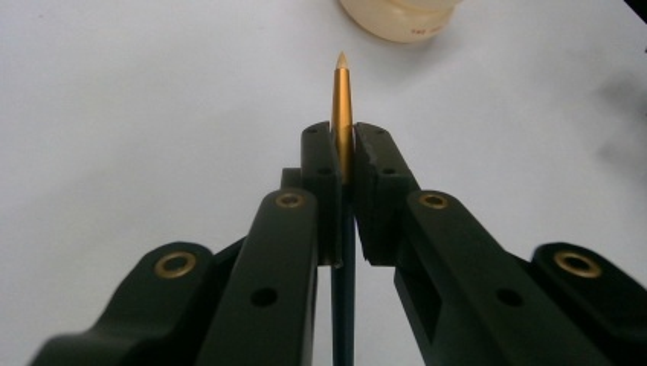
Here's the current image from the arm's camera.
Q: What's the z-distance of pixel (331,20) from the camera in centimetres? Round it. Digits only.
A: 26
Q: What's the z-distance of pixel (60,20) from the camera in centimetres? Round it. Digits only.
A: 20
Q: What's the z-distance of pixel (138,217) from the camera in centimetres? Round it. Digits only.
A: 17
Q: What's the z-distance of pixel (351,37) from the camera in centimetres? Round it. Digits only.
A: 26
Q: What's the z-distance of pixel (482,57) from the camera in centimetres? Round it. Digits only.
A: 29
Q: What's the z-distance of pixel (284,52) from the camera in centimetres? Round it. Digits only.
A: 23
Q: What's the 3D distance pixel (60,20) to pixel (331,20) in centimetres? Round it. Digits only.
A: 18
Q: the depth at pixel (188,272) in centimetres? Round it. Digits only.
A: 6
